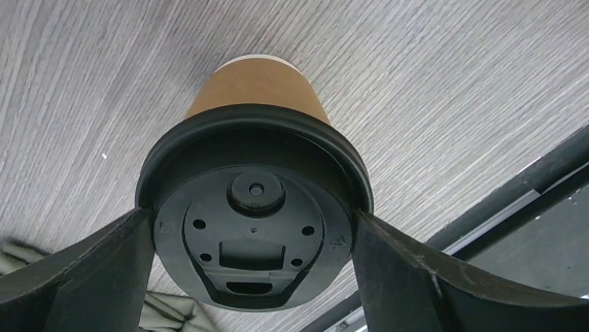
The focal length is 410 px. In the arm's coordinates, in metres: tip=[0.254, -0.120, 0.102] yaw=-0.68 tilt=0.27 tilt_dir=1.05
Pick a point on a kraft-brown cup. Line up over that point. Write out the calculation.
Kraft-brown cup: at (255, 78)
Going straight down, the gripper lands at: (251, 215)
Offset right in the picture ≈ 0.000 m
Offset up in the picture ≈ 0.031 m
Picture right, in the arm's axes = (cos(yaw), sin(yaw)) = (cos(-0.68), sin(-0.68)) = (0.778, -0.629)
Picture up, in the arm's axes = (-sin(yaw), cos(yaw)) = (0.629, 0.778)
Move = offset right × picture right + offset up × picture up = 0.000 × (0.778, -0.629) + 0.031 × (0.629, 0.778) = (0.019, 0.024) m
New position = tip + move = (0.254, -0.120) + (0.019, 0.024) = (0.273, -0.096) m
Length of the move = √(0.019² + 0.024²) = 0.031 m
Lined up before the move (within 0.02 m)? 0.031 ≥ 0.02, so no
